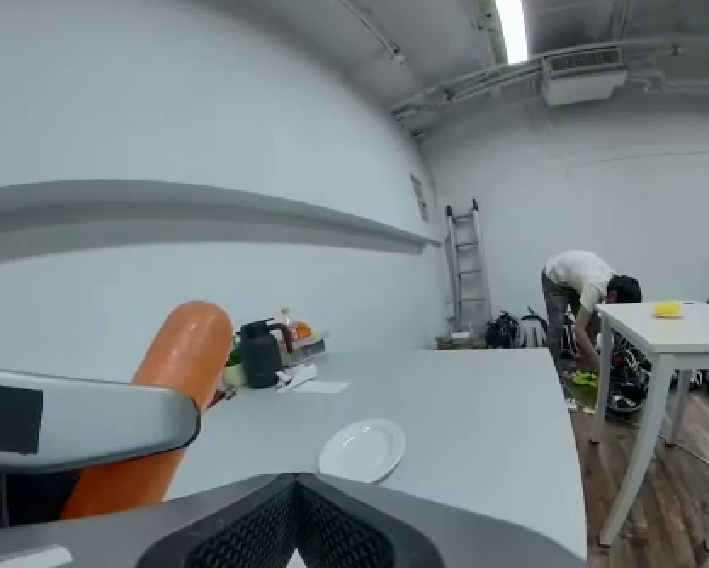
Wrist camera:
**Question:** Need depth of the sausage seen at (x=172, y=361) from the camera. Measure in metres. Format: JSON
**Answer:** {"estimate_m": 0.105}

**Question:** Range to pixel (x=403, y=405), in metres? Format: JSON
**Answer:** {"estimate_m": 0.499}

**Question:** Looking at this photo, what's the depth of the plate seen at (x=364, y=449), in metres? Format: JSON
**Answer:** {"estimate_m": 0.351}

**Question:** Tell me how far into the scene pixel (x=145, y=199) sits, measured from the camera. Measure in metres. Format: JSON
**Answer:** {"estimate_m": 0.709}

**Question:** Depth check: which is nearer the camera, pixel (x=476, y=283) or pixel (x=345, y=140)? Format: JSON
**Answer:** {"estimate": "pixel (x=345, y=140)"}

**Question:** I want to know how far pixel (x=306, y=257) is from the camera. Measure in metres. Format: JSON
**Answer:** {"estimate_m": 1.368}

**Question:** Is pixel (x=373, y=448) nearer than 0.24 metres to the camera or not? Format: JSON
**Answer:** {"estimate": false}

